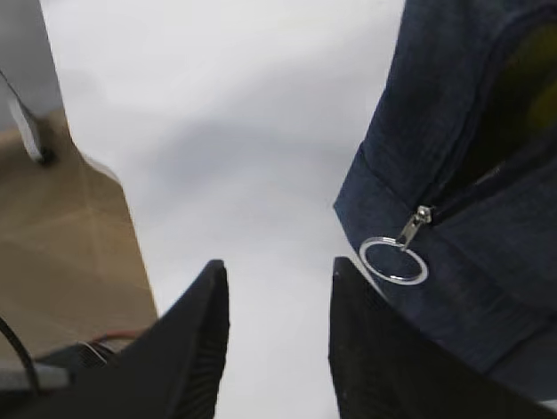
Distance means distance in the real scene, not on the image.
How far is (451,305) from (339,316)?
0.097 metres

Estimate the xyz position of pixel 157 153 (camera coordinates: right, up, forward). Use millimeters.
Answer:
(-92, 42, 331)

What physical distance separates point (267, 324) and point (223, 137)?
6.04 inches

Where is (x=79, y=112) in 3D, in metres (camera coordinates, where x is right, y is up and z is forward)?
(-0.164, 0.080, 0.360)

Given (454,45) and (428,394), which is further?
(454,45)

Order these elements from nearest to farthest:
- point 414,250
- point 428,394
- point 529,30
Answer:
point 428,394, point 529,30, point 414,250

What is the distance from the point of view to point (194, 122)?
35.1 centimetres

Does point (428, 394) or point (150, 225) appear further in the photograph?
point (150, 225)

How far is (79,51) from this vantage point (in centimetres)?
41.1

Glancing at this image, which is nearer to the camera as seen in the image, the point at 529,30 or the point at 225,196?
the point at 529,30

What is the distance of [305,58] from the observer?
39.4 cm

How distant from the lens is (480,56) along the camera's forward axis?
13.3cm

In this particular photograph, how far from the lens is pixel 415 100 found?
15.8 cm

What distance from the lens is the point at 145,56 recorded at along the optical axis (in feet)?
1.322

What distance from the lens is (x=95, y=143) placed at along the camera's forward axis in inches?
13.34

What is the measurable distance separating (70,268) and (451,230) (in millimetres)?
1112

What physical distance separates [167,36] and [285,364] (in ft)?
1.073

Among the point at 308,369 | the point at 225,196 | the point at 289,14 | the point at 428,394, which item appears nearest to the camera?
the point at 428,394

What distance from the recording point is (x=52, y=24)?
0.440 m

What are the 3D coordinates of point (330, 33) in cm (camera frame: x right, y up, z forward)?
(5.0, 16.8, 41.5)

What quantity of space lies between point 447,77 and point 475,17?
0.063 feet

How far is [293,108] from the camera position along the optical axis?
1.171 feet

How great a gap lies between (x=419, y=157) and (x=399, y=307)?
0.281ft
